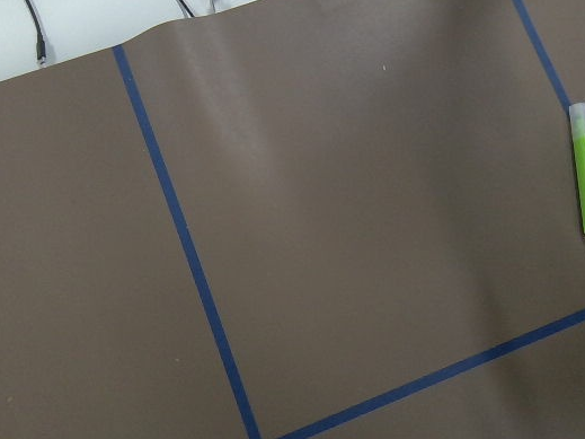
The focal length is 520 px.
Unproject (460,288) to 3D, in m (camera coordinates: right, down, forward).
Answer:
(0.157, 0.064, 0.485)

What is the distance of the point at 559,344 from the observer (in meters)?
0.480

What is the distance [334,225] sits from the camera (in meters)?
0.489

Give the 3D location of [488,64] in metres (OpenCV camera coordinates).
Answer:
(0.198, -0.156, 0.526)

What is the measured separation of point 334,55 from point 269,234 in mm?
189

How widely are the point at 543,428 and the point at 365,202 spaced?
0.854 ft

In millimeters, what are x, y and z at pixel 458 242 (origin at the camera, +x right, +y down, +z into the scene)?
(157, 21, 492)

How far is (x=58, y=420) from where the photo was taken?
44.8cm

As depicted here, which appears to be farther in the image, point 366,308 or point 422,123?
point 422,123

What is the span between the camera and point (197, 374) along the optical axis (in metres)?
0.461

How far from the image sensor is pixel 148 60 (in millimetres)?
509

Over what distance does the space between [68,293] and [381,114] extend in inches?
13.17

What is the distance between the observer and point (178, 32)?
0.515 meters

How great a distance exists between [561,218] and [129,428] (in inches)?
17.43

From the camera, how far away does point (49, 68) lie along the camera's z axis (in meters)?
0.502

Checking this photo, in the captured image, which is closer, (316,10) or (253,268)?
(253,268)

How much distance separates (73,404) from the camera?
0.451 m

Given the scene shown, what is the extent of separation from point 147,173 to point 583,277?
0.424m

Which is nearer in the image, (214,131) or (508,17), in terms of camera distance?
(214,131)

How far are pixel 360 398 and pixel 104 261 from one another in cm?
26.0

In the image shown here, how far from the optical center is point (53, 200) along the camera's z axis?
18.94 inches
